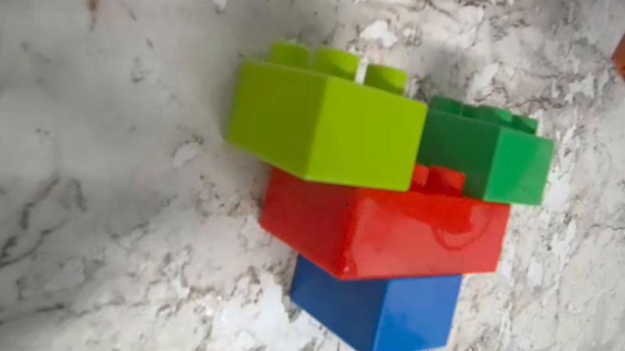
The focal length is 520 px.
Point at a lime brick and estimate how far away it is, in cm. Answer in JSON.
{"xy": [335, 130], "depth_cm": 10.2}
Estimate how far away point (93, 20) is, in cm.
10.2
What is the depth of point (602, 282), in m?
0.289
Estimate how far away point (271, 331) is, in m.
0.146
